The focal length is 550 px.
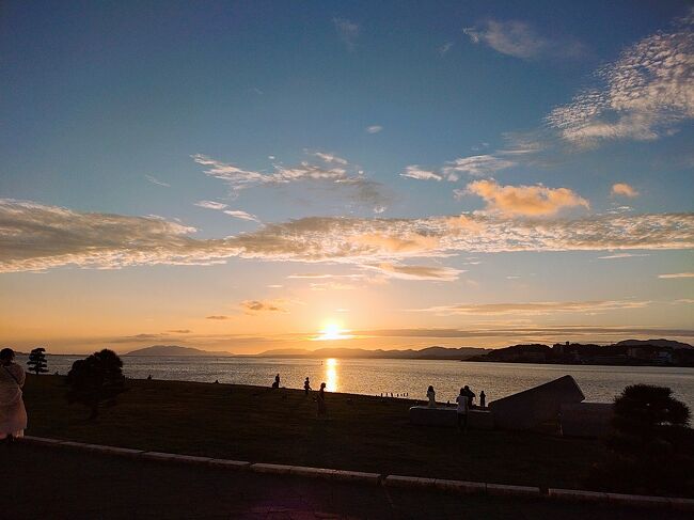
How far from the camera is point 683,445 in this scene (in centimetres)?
1045

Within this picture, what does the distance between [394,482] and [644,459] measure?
512 cm

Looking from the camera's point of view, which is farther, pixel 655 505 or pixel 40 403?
pixel 40 403

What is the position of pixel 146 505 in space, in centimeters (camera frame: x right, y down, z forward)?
(-271, 333, 748)

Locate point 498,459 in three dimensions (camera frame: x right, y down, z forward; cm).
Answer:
(392, 518, 1432)

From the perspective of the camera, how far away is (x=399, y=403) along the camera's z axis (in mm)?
36719

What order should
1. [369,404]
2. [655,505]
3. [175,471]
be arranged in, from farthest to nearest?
1. [369,404]
2. [175,471]
3. [655,505]

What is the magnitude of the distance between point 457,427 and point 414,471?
951cm

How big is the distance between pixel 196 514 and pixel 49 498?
7.45ft

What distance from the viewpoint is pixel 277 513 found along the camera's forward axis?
7.20 metres

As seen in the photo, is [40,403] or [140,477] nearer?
[140,477]

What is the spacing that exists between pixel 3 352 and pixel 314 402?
965 inches

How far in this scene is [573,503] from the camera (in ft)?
26.7

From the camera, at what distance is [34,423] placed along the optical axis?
18641 millimetres

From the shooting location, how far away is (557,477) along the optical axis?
12.2 metres

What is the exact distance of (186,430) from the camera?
694 inches

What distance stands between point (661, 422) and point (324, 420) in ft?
47.5

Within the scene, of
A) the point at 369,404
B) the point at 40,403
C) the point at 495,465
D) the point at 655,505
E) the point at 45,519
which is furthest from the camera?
the point at 369,404

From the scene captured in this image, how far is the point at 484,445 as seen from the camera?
17.0 meters

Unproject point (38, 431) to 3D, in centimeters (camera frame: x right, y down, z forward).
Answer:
(-910, 508, 1631)

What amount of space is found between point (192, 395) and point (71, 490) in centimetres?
2901

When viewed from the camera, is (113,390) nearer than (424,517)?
No

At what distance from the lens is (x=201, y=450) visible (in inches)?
535
